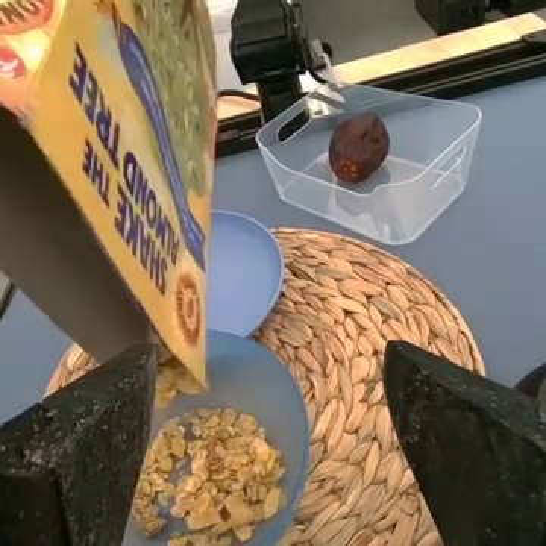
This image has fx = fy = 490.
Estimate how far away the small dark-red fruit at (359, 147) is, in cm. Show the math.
Physical size: about 6.9 cm
Opposite edges: (329, 163), (387, 134)
Apparent size = sqrt((387 - 329)^2 + (163 - 134)^2) = 65 px
Depth = focal length * physical size / apparent size = 490 * 6.9 / 65 = 52.0 cm
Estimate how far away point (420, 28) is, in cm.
255.4
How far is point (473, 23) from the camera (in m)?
2.456
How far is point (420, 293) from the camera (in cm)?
41.3
